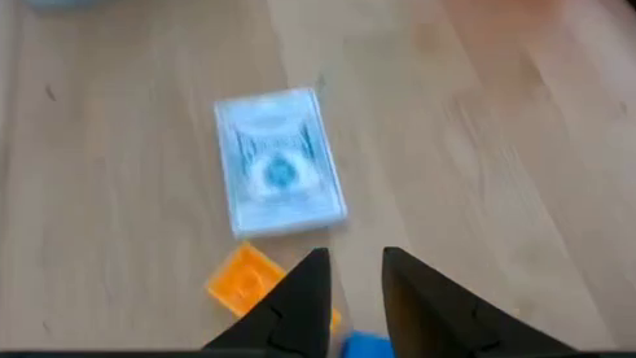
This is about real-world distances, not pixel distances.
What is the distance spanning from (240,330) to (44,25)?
35.4 cm

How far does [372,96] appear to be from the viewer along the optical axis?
30.3 cm

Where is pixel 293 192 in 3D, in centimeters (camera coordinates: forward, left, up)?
(24.4, 1.4, -0.8)

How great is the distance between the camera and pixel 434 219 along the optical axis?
0.854ft

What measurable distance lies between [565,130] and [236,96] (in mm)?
234

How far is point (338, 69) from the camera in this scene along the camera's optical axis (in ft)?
1.029

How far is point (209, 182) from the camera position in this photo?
26.6cm

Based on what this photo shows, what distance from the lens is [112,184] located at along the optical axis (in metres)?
0.262

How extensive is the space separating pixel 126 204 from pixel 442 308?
232mm

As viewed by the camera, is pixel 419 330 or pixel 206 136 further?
pixel 206 136

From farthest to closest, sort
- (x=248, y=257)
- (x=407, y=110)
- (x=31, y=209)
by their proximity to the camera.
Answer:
(x=407, y=110), (x=31, y=209), (x=248, y=257)

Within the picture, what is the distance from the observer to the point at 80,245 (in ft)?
0.795

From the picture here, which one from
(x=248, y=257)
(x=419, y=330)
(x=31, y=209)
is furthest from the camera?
(x=31, y=209)

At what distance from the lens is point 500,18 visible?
346mm

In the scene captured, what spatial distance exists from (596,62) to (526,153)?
113 millimetres

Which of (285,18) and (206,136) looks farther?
(285,18)

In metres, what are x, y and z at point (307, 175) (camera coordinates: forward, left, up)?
(0.249, 0.006, 0.002)

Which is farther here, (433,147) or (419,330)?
(433,147)

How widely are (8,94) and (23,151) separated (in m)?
0.052

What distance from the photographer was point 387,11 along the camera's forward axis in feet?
1.130

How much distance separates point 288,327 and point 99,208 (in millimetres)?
231

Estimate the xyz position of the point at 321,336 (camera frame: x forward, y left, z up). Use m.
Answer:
(0.076, -0.001, -0.029)

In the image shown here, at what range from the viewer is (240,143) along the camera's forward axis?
0.257 metres
